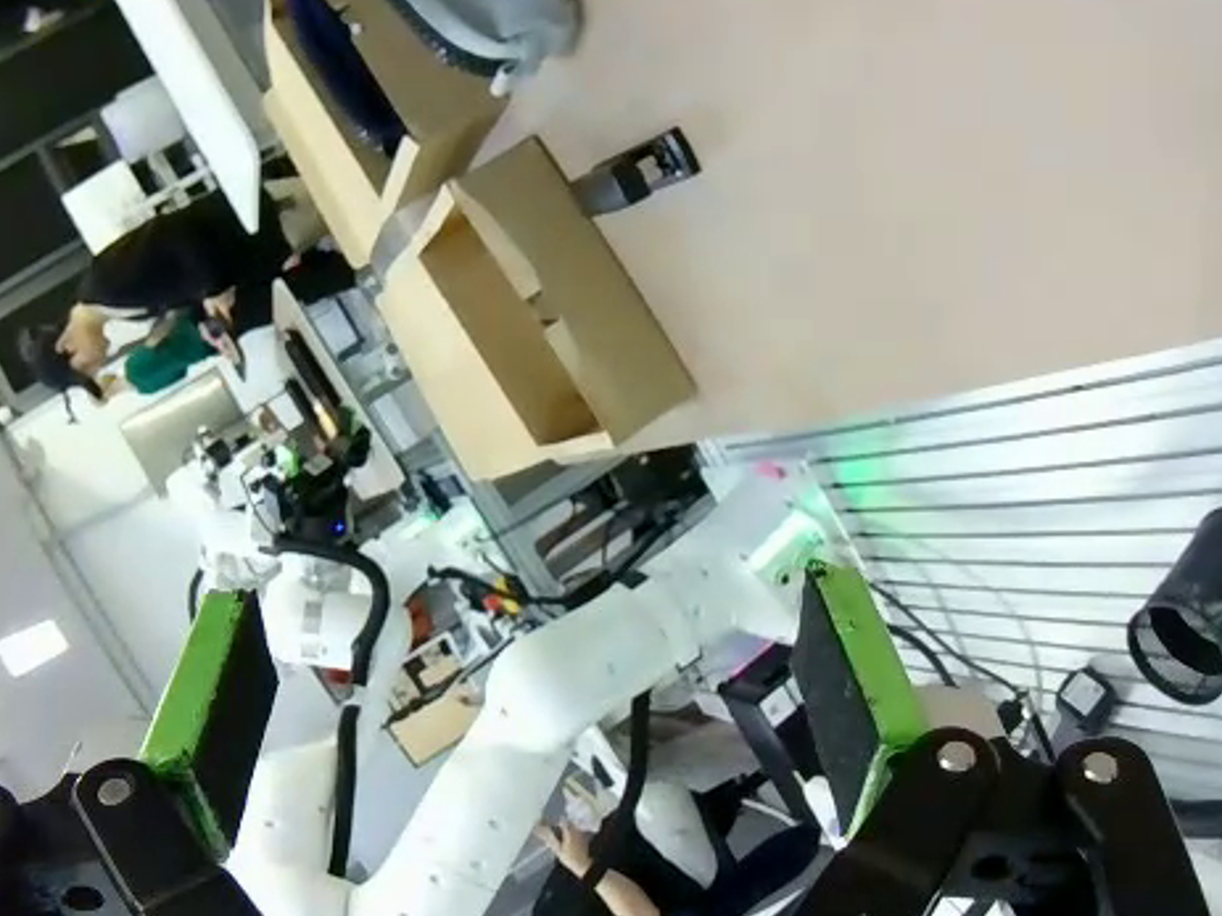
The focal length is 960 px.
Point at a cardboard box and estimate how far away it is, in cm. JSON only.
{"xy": [531, 394], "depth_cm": 90.1}
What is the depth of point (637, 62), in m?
0.575
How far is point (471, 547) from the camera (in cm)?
245.0
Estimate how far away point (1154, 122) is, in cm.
28.9
